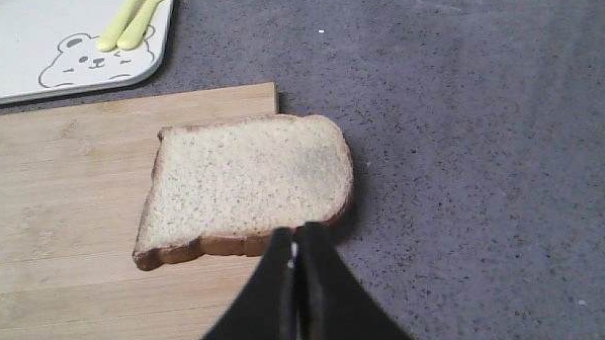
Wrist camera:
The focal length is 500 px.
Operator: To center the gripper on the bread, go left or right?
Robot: left
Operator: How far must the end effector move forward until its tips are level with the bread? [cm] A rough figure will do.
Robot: 20
